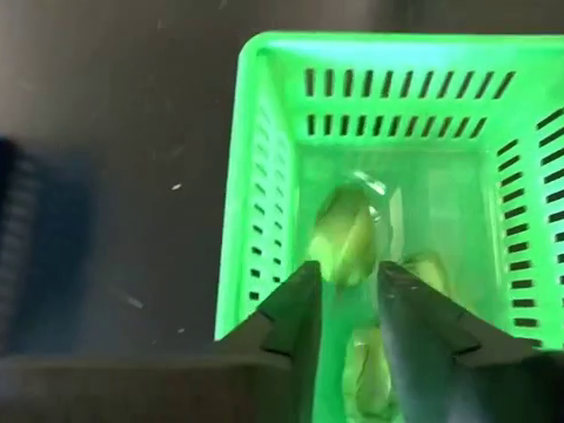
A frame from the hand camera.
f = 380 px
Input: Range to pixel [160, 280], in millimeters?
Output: I'd say 161 millimeters.
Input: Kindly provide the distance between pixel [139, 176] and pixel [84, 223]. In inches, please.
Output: That's roughly 1.2 inches.
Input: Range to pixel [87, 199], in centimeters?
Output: 17.4 centimeters.
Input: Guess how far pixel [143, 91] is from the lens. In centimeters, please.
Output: 18.6 centimeters from the camera.
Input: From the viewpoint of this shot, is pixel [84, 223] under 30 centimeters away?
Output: Yes.
